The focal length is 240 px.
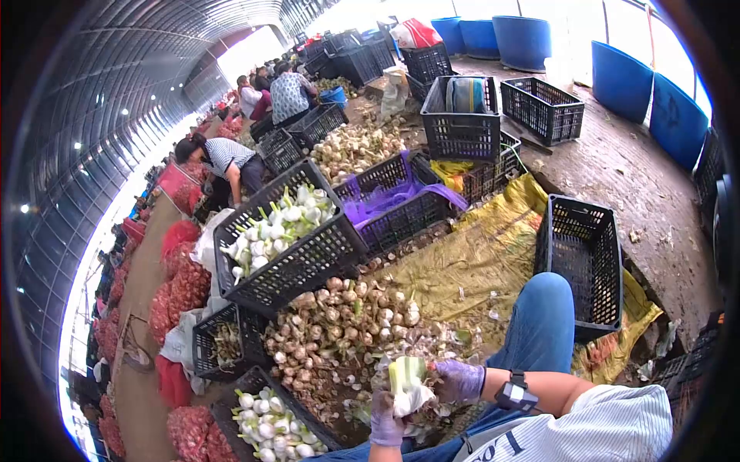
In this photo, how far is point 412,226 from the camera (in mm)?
990

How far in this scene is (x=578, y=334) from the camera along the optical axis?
1.639 ft

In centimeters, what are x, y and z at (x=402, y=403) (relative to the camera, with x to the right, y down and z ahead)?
(4.8, 26.9, 31.0)

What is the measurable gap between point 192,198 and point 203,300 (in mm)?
1376

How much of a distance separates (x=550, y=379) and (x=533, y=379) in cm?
3.4

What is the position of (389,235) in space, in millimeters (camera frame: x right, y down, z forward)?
(68, -9, 958)

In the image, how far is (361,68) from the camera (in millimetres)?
2309

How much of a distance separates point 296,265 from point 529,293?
1.956ft

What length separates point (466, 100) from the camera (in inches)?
29.55

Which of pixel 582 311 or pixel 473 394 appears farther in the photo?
pixel 582 311

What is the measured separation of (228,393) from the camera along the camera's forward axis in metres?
0.61

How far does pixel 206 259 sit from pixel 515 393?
1.36 m

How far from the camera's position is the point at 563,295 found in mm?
357

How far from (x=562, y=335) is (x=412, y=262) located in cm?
66.4

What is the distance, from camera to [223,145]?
4.727 ft

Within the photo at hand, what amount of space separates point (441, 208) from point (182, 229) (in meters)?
2.55

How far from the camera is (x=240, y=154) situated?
1.54m

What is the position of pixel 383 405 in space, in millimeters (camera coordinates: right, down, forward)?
(17, 264, 302)

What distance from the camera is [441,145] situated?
87.3cm
